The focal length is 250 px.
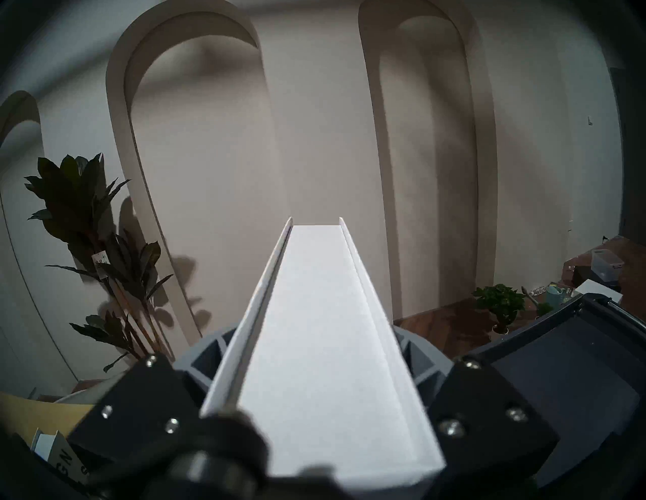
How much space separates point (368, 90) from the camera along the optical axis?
45.53 inches

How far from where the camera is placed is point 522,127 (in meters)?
1.330

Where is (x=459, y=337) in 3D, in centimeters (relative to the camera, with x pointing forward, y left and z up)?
(152.1, -93.2, -58.4)

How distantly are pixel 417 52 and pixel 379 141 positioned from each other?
0.607 meters

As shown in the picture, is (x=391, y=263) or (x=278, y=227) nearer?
(x=278, y=227)

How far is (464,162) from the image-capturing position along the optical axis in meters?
1.539

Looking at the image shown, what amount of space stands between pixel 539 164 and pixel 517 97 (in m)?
0.483

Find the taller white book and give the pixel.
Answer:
(328,314)

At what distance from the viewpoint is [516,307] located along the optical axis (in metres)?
1.367

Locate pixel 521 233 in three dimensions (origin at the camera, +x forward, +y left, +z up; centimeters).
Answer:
(154.4, -143.0, 10.5)

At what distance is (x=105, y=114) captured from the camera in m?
0.983

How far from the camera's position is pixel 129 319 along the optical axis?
1271mm

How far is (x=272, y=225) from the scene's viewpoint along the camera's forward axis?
1475mm

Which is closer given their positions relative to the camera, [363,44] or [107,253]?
[107,253]

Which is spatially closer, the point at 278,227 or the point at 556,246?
the point at 278,227

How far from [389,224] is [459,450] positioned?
1.613 meters

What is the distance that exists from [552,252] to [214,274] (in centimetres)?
251.3

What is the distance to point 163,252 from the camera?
54.48 inches
